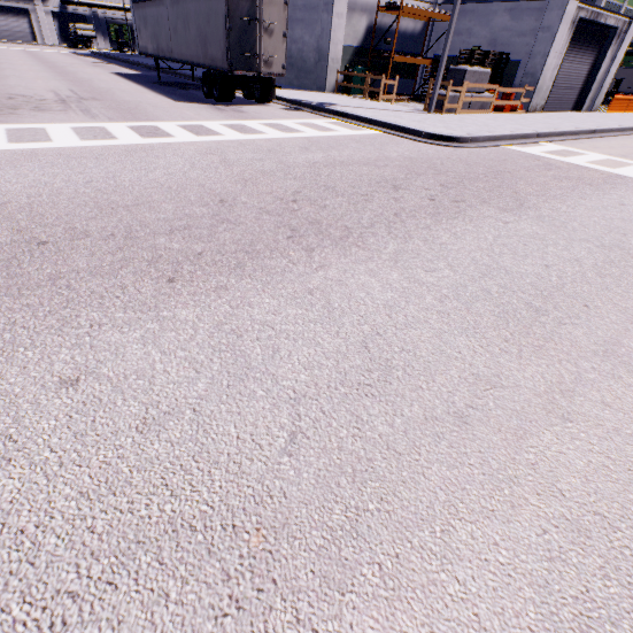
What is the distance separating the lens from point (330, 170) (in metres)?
8.09

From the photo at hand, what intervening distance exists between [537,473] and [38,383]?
3.41m

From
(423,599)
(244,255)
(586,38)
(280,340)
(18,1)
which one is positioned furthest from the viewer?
(18,1)

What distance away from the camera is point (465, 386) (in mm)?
2953

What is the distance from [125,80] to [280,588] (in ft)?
87.7

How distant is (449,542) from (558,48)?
85.1 ft

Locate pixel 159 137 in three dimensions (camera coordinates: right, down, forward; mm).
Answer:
(-4114, -4669, 9408)

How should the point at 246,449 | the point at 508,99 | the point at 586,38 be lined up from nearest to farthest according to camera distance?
the point at 246,449
the point at 508,99
the point at 586,38

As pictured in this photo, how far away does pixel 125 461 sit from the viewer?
7.03 ft

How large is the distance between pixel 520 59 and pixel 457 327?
78.9 ft

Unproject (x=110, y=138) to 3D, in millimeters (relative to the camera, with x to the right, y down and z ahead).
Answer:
(-5077, -4385, 8849)

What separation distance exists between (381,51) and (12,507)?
2605 cm

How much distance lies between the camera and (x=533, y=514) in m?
2.15

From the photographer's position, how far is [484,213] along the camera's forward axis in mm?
6580

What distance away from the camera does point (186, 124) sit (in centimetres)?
1119

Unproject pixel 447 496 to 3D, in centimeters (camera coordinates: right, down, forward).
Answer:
(76, 105, 218)

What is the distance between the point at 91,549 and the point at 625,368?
4.19m

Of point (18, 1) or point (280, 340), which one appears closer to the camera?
point (280, 340)

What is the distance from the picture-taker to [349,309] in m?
3.69

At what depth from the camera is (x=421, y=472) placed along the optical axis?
2292 millimetres

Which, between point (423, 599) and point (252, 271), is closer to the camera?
point (423, 599)

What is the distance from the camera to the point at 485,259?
16.3 feet
